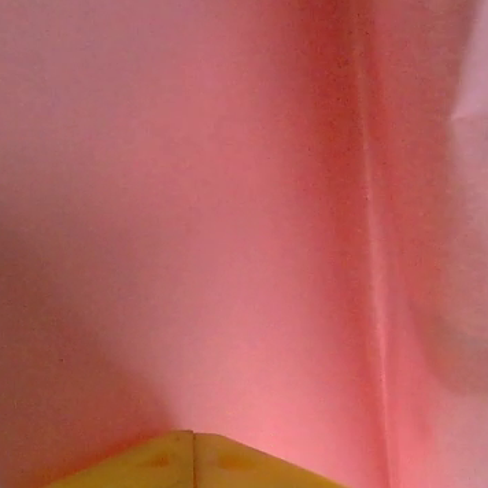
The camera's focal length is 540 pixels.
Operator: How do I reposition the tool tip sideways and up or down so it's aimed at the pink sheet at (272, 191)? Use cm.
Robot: Move 1.6 cm to the right and 3.9 cm up to align with the pink sheet at (272, 191).
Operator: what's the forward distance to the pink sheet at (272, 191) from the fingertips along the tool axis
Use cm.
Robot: Estimated 2.9 cm.
